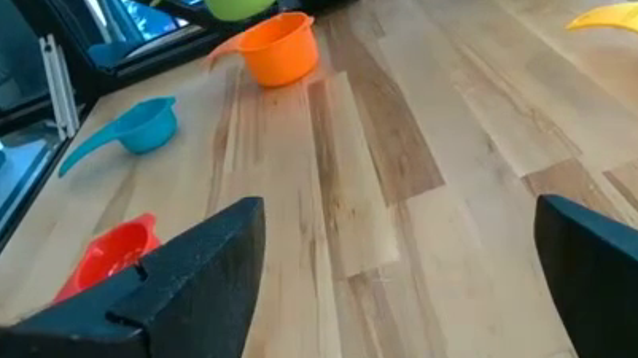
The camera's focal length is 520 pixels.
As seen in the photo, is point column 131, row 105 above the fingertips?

yes

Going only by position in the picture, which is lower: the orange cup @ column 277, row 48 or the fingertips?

the fingertips

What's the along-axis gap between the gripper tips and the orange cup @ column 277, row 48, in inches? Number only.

17.0

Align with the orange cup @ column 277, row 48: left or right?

left

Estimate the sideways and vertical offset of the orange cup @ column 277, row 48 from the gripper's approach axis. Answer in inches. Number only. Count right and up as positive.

-3.6, -2.1

